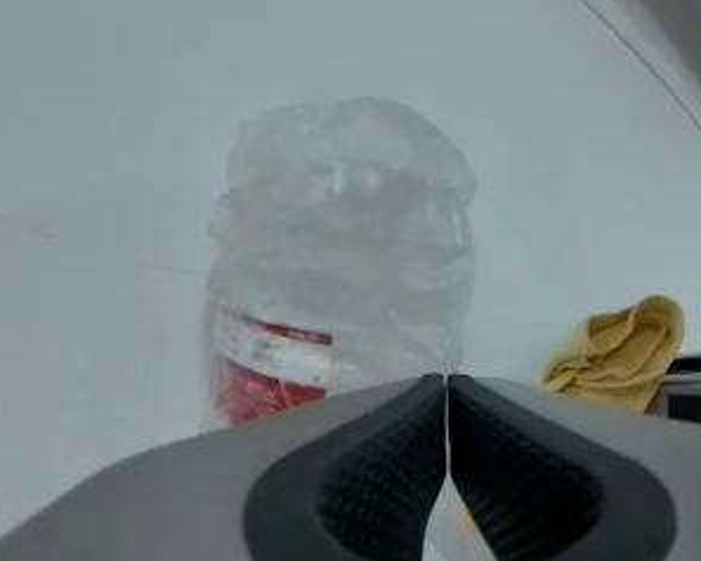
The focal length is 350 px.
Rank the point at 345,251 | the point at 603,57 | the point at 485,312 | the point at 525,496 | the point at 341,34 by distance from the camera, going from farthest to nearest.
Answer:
the point at 603,57
the point at 485,312
the point at 341,34
the point at 345,251
the point at 525,496

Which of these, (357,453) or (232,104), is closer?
(357,453)

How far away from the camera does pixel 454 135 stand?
58.5 cm

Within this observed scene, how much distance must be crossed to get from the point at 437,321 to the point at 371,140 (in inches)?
6.41

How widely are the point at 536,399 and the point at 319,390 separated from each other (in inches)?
8.02

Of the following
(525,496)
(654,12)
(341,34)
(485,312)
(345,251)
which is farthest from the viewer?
(654,12)

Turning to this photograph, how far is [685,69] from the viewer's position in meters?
1.108

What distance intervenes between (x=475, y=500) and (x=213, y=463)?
76mm

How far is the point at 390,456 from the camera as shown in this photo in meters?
0.087

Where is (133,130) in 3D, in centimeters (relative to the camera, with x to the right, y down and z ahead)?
(-28.4, -17.4, 41.2)

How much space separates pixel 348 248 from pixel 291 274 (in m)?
0.046

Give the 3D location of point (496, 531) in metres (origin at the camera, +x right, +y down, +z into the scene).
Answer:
(0.037, 0.075, 0.090)

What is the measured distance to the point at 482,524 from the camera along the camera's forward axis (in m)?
0.098

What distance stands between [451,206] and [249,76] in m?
0.363

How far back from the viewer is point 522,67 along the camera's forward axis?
642 millimetres

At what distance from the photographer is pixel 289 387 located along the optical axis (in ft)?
0.905

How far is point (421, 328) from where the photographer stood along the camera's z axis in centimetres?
29.4

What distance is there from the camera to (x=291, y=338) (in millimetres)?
275

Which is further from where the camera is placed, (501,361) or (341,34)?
(501,361)

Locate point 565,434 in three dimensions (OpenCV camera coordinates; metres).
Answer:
(0.046, 0.037, 0.070)

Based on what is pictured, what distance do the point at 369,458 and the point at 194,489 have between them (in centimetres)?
3.7

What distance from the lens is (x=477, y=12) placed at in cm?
58.4

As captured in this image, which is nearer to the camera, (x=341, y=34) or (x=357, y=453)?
(x=357, y=453)
